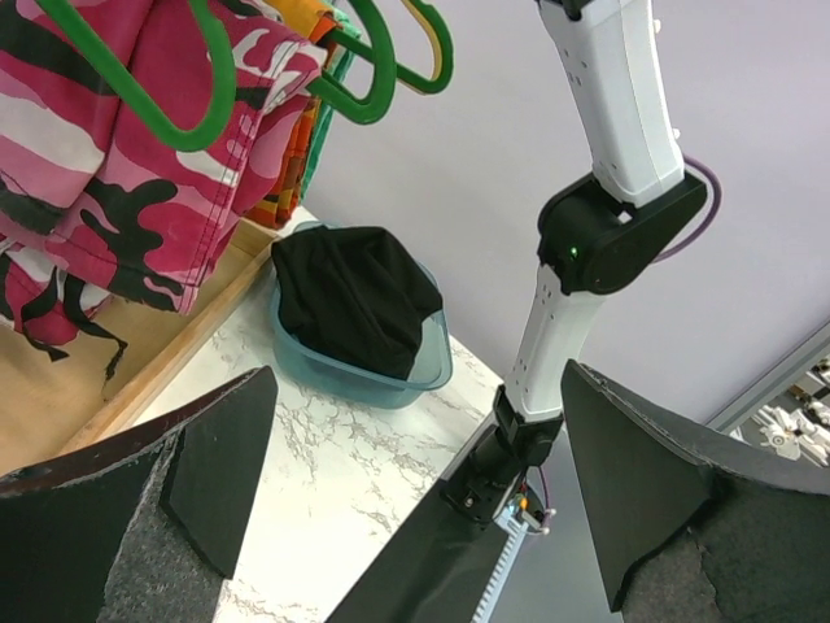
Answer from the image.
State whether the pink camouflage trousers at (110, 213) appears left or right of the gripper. Left.
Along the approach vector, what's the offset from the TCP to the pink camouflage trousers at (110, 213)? About 205 mm.
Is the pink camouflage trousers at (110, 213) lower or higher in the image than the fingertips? Higher.
